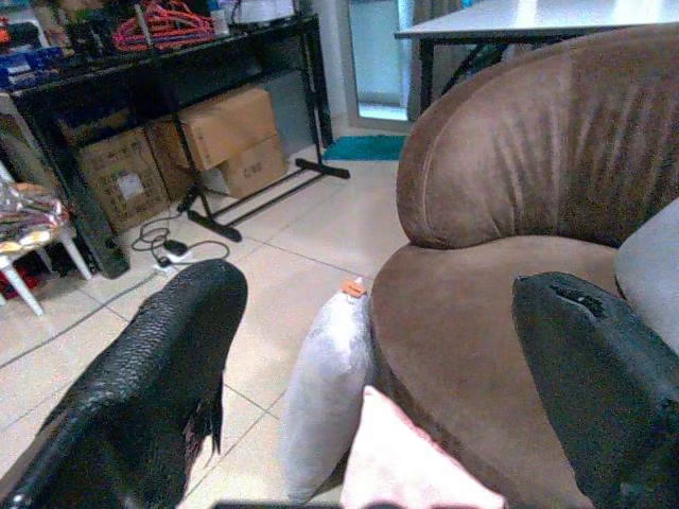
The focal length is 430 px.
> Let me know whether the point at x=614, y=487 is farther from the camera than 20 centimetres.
no
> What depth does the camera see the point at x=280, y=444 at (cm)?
88.6 centimetres
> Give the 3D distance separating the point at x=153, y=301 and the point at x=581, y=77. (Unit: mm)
901 millimetres
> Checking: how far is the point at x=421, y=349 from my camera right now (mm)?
669 millimetres
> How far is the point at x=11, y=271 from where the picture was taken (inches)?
53.8 inches
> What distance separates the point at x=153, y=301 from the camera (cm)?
7.8 centimetres
